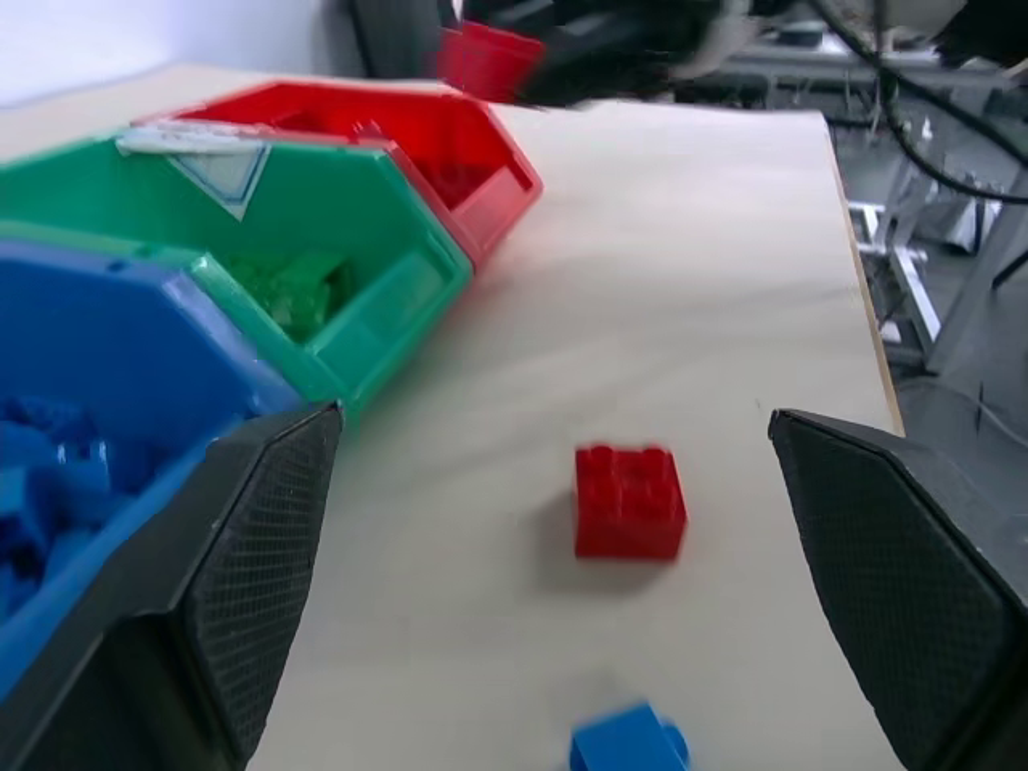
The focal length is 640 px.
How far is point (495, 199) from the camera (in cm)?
33.3
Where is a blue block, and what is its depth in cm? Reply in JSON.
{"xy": [630, 749], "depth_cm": 13.5}
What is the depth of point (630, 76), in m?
0.253
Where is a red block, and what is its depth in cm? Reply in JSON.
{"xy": [630, 500], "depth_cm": 19.3}
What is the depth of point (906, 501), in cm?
6.8
